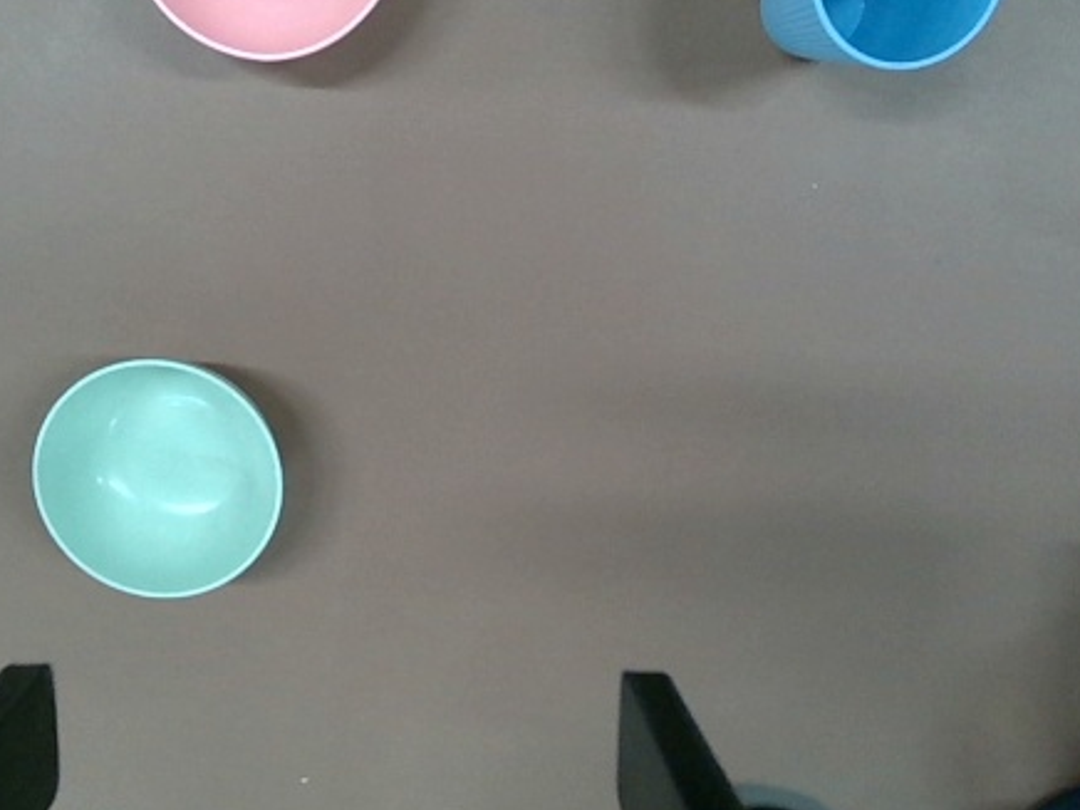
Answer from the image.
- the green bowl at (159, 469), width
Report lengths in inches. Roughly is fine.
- I'd estimate 5 in.
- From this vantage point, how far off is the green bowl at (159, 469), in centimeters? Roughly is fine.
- Roughly 56 cm from the viewpoint.
